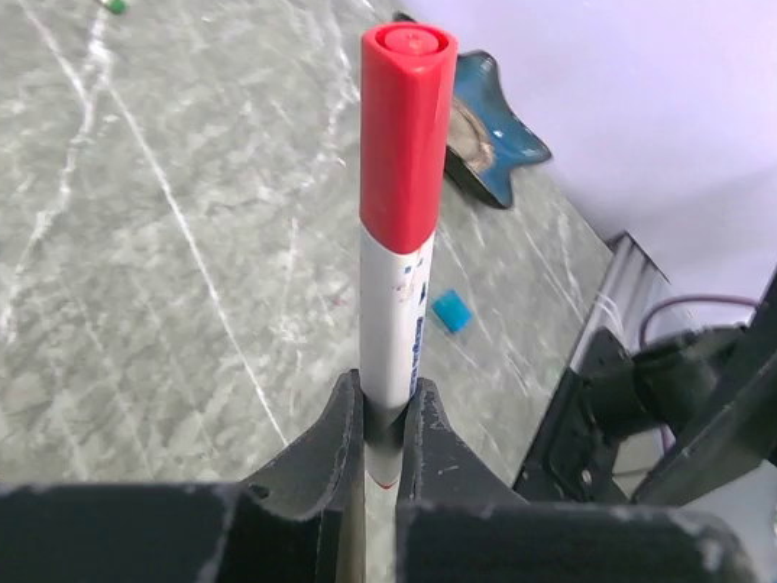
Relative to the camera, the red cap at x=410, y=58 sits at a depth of 71 millimetres.
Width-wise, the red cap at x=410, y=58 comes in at 12 millimetres.
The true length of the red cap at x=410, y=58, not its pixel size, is 33 millimetres.
